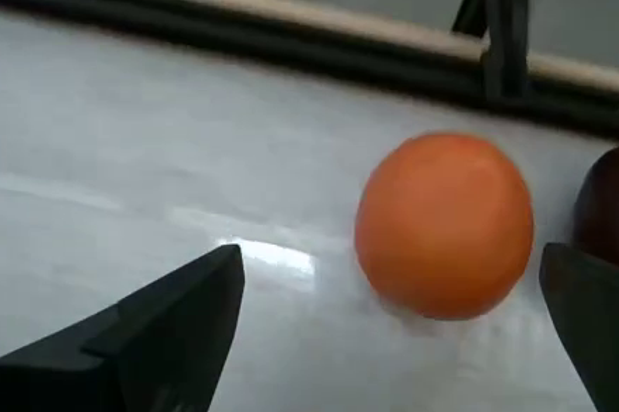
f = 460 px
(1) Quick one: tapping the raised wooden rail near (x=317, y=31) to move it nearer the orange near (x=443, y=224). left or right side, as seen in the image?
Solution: Left.
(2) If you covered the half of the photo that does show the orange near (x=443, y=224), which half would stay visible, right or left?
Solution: Left.
